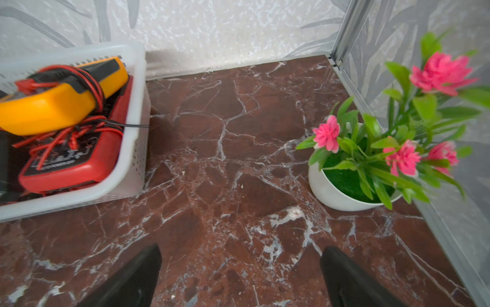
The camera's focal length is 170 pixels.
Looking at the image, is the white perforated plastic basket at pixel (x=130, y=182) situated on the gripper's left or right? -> left
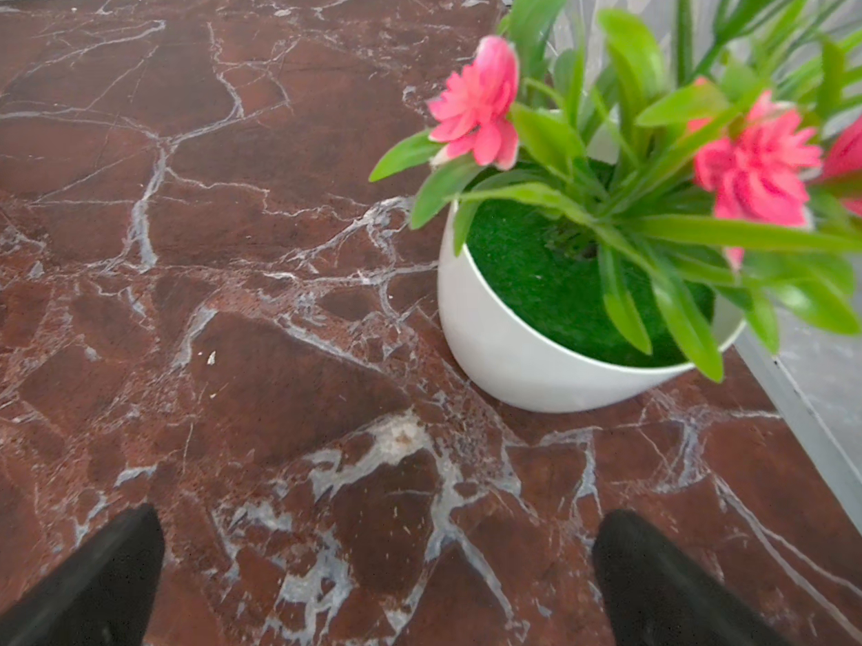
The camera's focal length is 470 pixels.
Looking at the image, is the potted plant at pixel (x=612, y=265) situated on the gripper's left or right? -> right
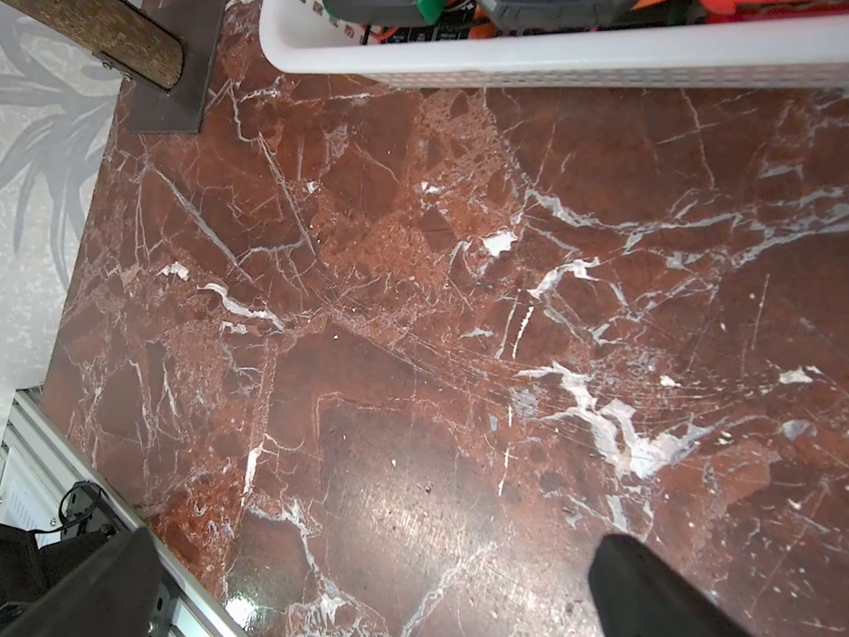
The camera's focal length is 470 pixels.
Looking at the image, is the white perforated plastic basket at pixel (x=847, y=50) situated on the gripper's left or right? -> right
